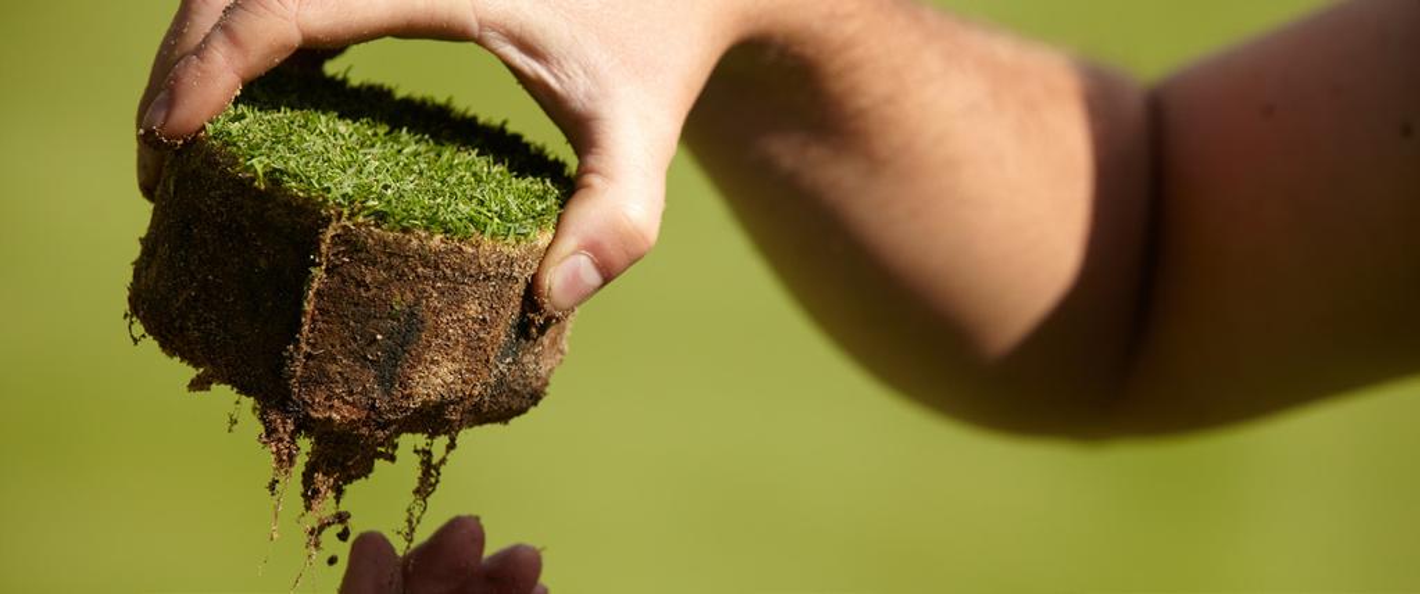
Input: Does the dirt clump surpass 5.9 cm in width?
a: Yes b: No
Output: a
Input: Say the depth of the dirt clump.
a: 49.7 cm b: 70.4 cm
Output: a
